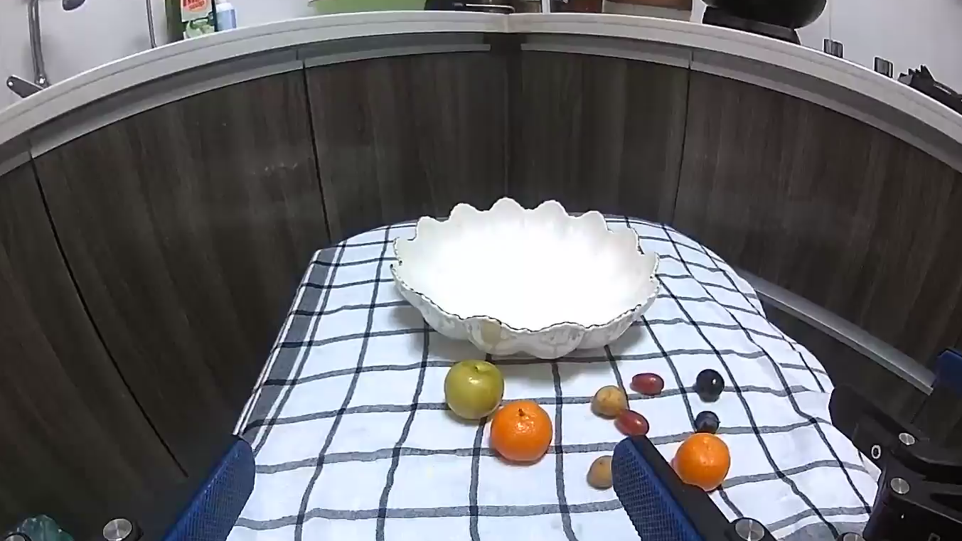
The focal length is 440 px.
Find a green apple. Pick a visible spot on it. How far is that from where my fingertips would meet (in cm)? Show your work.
Where the fingertips would meet: pixel (431, 428), depth ~ 13.1 cm
Green apple: pixel (475, 383), depth ~ 32.9 cm
Forward = object depth - fingertip depth = 32.9 - 13.1 = 19.8 cm
Right of the fingertips ~ 3.3 cm
Down from the fingertips ~ 1.8 cm
Distance = sqrt(forward**2 + right**2 + down**2) = sqrt(19.8**2 + 3.3**2 + 1.8**2) = 20.2 cm
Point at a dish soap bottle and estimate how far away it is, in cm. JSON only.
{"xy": [190, 5], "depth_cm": 66.8}
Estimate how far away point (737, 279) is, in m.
0.482
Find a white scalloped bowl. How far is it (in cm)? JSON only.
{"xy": [542, 281], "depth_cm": 51.3}
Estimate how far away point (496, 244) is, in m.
0.550
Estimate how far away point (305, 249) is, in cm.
66.8
